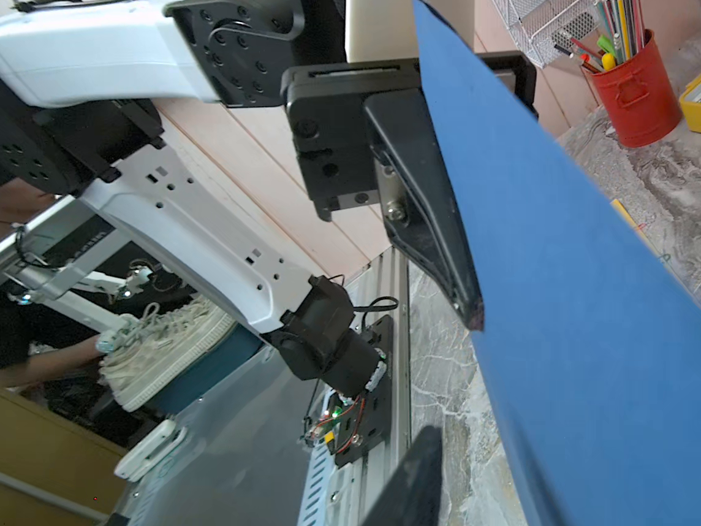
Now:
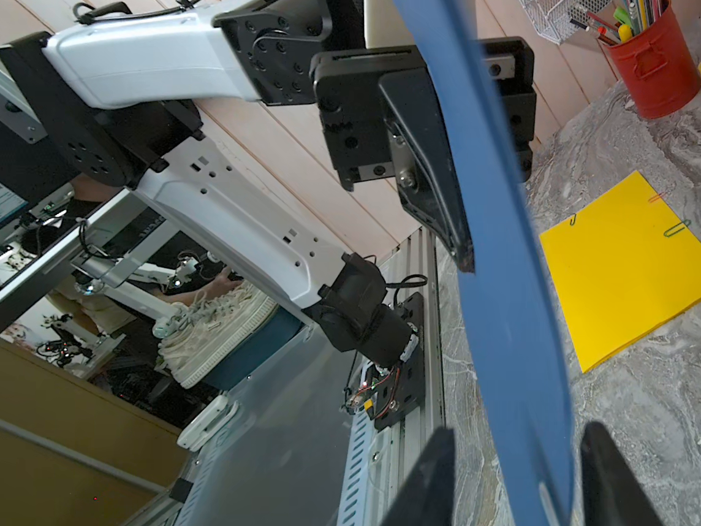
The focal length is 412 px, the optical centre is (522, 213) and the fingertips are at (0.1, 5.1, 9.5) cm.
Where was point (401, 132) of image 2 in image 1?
[392, 162]
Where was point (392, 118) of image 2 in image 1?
[380, 146]
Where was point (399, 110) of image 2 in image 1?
[389, 137]
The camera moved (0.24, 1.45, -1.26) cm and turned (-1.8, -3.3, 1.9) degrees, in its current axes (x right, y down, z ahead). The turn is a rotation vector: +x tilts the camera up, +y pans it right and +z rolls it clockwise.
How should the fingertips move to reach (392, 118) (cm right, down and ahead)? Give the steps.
In image 1: (380, 146)
Lens distortion: small, but non-square pixels can throw off triangulation
Depth by eye ≈ 18.4 cm
Right of the camera ≈ -5.8 cm
Down from the camera ≈ -4.0 cm
From the fingertips = (right, down, depth) − fingertips = (-5.8, -4.0, 18.4) − (0.1, 5.1, 9.5) = (-5.9, -9.1, 8.9) cm
Between the fingers? no
